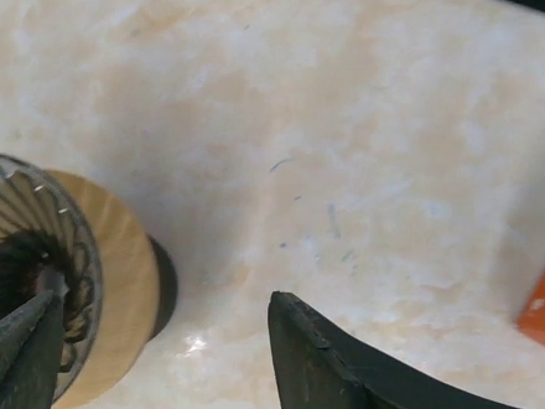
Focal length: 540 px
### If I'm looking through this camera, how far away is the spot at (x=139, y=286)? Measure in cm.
24.3 cm from the camera.

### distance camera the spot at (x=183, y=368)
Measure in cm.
Looks like 37.8 cm.

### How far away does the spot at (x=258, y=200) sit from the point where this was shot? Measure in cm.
I'd say 39.3 cm.

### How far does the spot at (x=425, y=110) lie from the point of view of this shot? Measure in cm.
I'd say 40.0 cm.

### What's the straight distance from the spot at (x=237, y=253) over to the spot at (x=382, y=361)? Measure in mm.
roughly 295 mm

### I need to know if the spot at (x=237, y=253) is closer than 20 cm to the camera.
No.

